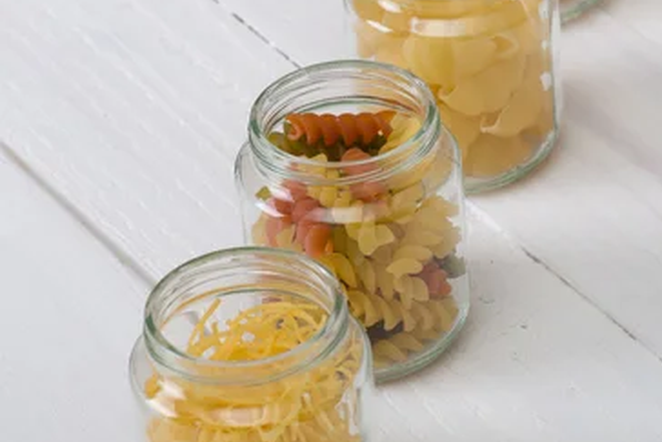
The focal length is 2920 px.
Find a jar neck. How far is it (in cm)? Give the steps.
Position in the image: (233, 297)
Endpoints: (144, 322), (344, 299)
Span in the image = √((344 - 144)² + (322 - 299)²) = 201 px
Actual span ≈ 5.4 cm
Depth = focal length · actual span / span in the image = 2920 · 5.4 / 201 = 78.4 cm
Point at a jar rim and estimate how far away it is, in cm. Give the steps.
Position in the image: (240, 370)
Endpoints: (144, 326), (348, 308)
Span in the image = √((348 - 144)² + (326 - 308)²) = 205 px
Actual span ≈ 5.3 cm
Depth = focal length · actual span / span in the image = 2920 · 5.3 / 205 = 75.5 cm
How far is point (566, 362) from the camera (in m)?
0.831
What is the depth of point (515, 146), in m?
0.891
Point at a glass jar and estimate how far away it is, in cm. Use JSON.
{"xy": [257, 419], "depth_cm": 74.3}
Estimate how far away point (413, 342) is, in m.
0.825
